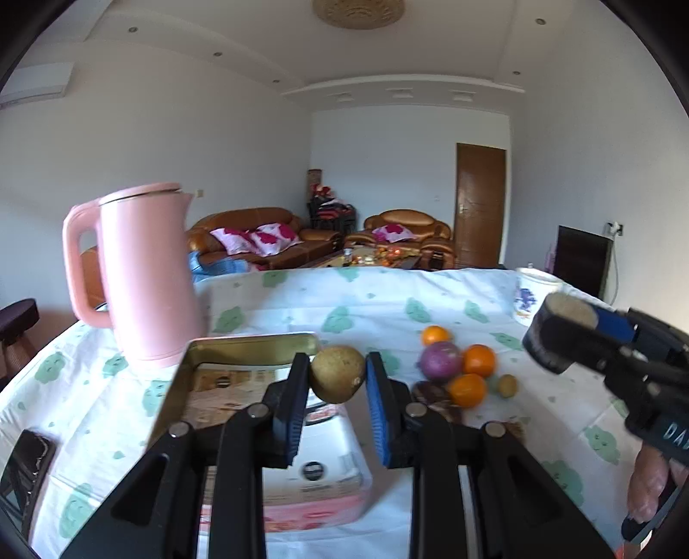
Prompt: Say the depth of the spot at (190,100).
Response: around 2.0 m

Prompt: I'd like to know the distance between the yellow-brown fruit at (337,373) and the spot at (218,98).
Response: around 3.5 m

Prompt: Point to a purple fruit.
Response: (440,359)

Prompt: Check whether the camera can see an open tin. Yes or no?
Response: yes

